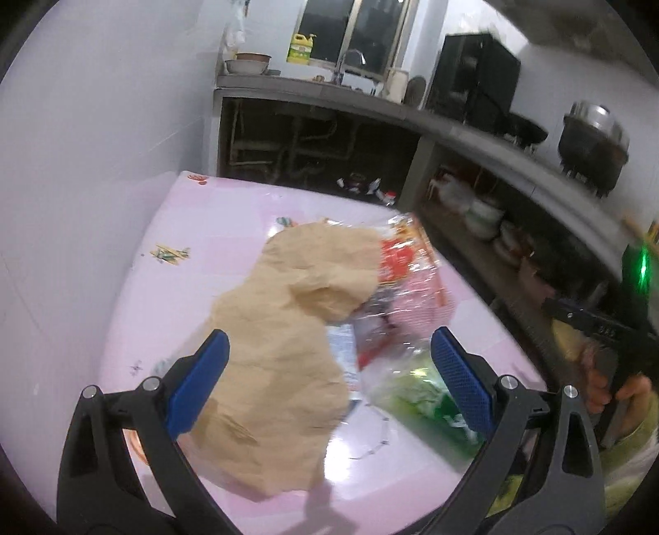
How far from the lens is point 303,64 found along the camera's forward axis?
1238 millimetres

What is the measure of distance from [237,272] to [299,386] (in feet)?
0.77

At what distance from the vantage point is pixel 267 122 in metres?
1.37

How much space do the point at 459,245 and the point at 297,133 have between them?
1070 mm

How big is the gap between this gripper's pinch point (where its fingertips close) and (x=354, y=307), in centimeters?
11.4

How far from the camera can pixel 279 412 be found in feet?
0.50

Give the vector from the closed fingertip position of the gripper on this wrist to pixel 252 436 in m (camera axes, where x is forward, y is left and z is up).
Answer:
(0.004, 0.053, -0.081)

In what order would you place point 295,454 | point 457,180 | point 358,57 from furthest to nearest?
1. point 358,57
2. point 457,180
3. point 295,454

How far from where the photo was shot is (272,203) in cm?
54.2

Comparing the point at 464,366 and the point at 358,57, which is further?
the point at 358,57

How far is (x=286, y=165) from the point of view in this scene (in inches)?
57.74

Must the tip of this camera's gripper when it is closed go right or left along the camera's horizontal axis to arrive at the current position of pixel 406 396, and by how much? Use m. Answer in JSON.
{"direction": "right", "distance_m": 0.075}

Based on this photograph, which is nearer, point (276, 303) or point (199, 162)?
point (276, 303)

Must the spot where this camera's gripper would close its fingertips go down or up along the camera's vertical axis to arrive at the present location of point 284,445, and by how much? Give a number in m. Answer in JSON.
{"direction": "down", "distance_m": 0.105}

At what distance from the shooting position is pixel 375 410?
0.24 m

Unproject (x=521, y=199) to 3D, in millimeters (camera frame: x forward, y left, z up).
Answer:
(1022, -1002, 341)

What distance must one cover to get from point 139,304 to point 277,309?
0.709 ft

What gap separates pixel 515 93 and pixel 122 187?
5.657 ft

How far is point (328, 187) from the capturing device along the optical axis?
1442 millimetres

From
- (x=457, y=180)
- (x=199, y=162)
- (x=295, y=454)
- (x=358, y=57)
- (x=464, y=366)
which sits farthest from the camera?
(x=358, y=57)

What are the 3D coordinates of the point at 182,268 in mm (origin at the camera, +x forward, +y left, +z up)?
(331, 222, -6)

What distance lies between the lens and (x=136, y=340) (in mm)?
222

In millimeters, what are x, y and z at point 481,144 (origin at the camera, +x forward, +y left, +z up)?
(692, -519, 415)

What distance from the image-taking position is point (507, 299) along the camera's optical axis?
715mm

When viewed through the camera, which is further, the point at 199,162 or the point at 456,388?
the point at 199,162

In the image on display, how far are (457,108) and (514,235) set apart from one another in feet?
2.64

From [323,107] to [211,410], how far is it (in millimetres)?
1277
